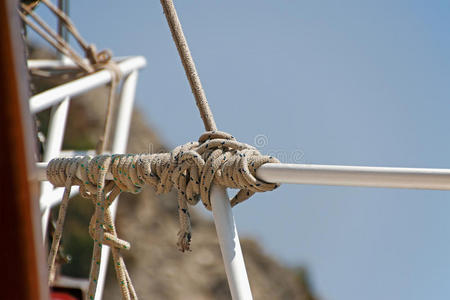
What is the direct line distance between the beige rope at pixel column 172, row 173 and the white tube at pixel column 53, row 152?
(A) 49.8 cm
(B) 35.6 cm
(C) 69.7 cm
(A)
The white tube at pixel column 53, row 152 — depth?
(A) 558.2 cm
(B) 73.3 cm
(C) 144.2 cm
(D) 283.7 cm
(C)
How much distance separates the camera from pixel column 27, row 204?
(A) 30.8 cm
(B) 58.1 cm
(B)
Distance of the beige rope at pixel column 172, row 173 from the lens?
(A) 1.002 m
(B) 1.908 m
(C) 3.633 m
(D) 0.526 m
(A)
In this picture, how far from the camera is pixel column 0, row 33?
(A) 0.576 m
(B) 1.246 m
(A)
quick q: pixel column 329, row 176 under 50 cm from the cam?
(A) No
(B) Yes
(A)
